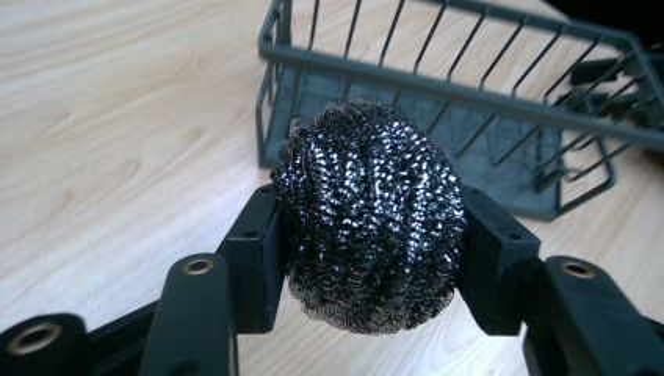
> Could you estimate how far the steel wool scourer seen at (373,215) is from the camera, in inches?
2.9
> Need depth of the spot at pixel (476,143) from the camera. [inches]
10.5
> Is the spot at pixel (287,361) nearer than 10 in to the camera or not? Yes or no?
Yes.
